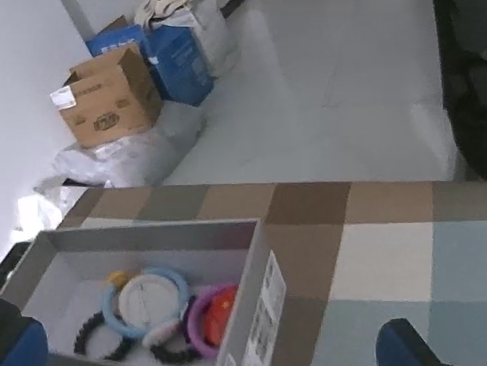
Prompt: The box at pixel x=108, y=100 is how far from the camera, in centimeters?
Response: approximately 112.6 centimeters

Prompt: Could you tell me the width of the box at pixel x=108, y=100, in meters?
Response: approximately 0.292 meters

